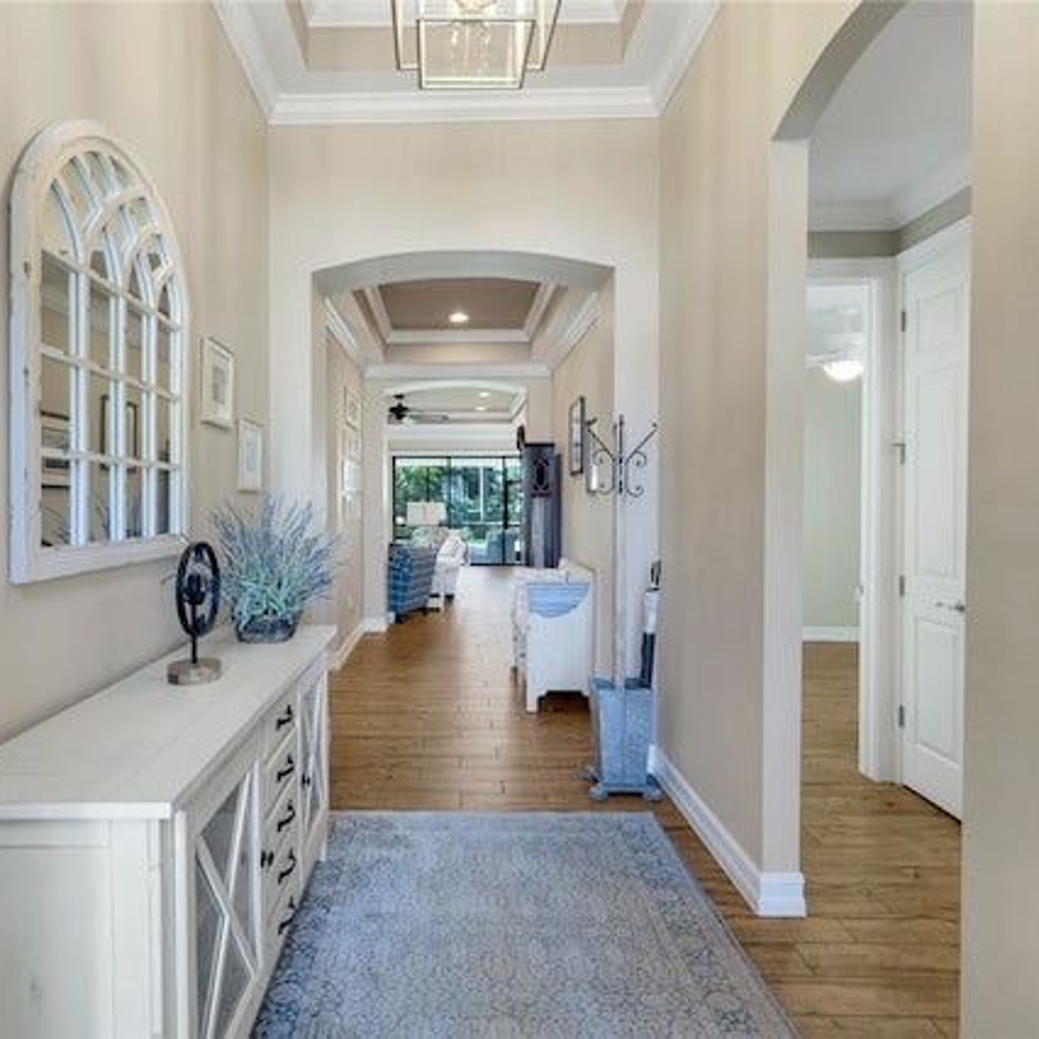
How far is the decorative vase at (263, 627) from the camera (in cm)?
233.4
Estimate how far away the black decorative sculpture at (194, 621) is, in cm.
190.7
